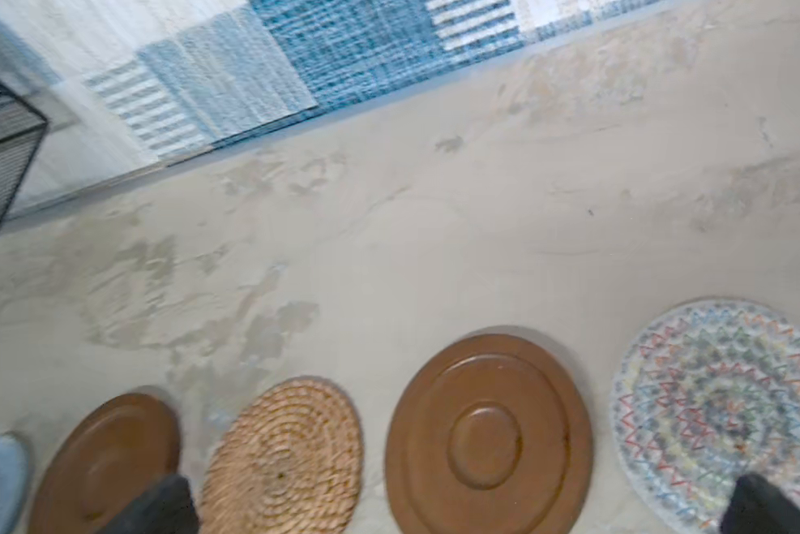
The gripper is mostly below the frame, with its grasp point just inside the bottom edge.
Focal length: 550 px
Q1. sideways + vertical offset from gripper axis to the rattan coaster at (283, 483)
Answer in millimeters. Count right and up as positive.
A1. -98, -187

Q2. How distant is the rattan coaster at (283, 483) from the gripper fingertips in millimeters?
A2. 260

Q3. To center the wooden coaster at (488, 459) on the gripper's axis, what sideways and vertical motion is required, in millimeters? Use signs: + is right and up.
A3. 17, -146

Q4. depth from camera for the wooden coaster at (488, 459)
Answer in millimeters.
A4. 277

